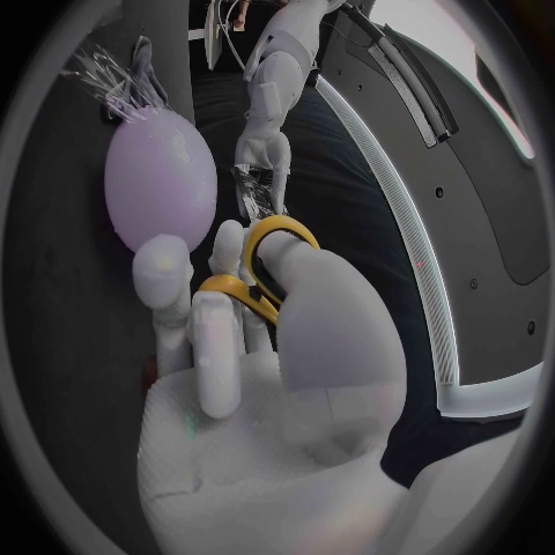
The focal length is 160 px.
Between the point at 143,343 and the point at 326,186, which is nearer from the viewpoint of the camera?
the point at 143,343

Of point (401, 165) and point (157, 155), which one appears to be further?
point (401, 165)

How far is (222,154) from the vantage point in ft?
3.045

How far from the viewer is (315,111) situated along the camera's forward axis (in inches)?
58.30

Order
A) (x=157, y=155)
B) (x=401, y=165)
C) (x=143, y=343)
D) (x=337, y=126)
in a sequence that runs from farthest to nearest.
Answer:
(x=337, y=126) > (x=401, y=165) > (x=143, y=343) > (x=157, y=155)

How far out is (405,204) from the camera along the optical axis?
1.090 m

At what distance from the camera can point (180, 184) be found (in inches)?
5.55

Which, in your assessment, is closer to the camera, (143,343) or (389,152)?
(143,343)

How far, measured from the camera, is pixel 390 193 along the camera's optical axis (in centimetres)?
122.2

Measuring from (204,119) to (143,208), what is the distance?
1.460 m

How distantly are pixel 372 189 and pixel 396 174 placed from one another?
277 millimetres

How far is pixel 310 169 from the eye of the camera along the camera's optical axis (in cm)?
109.3

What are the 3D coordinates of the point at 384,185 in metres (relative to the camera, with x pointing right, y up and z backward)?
(1.147, 0.757, -1.258)

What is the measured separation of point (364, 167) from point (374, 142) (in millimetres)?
261

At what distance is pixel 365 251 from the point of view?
1.006 metres

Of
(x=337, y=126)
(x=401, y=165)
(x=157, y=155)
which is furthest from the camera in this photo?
(x=337, y=126)

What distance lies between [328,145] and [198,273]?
4.951 feet

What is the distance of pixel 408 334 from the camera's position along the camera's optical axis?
3.026 feet

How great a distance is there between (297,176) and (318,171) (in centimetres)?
22.2

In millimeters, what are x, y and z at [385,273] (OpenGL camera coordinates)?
(859, 24, -1009)

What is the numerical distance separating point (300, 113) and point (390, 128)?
97.1 centimetres

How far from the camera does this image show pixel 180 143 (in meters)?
0.128

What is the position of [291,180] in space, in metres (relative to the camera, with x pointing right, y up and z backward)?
(0.131, 0.536, -1.001)
